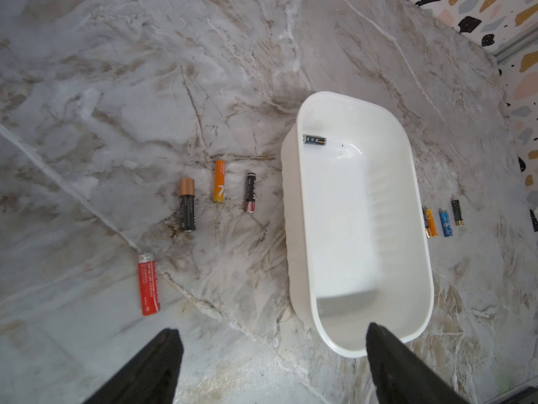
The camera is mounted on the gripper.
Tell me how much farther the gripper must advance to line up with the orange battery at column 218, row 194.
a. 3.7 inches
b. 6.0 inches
b. 6.0 inches

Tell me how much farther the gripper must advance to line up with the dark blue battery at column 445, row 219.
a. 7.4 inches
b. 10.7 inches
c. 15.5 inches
b. 10.7 inches

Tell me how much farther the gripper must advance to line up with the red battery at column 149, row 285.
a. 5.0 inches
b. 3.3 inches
b. 3.3 inches

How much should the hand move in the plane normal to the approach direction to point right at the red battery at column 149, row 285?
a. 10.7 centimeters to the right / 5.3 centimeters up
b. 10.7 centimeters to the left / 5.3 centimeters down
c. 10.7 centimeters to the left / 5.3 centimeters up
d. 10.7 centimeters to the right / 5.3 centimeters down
b. 10.7 centimeters to the left / 5.3 centimeters down

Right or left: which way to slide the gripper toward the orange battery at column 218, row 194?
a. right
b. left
b. left

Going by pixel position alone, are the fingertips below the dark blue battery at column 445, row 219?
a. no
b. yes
b. yes

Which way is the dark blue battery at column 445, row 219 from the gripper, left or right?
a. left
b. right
b. right

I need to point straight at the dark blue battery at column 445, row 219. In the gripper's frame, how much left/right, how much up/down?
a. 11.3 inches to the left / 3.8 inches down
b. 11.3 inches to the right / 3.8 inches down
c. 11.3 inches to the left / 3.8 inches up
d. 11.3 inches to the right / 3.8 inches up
b. 11.3 inches to the right / 3.8 inches down

